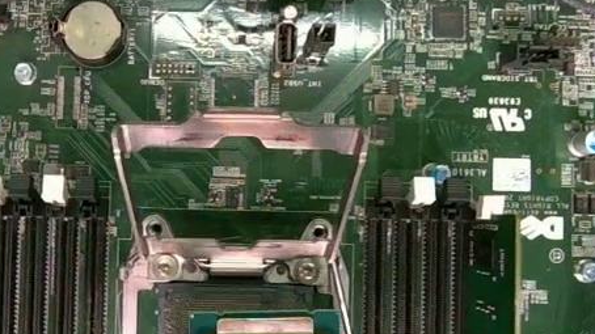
What's the distance from my viewpoint to the white printed label located at (511, 172)? approx. 18 centimeters
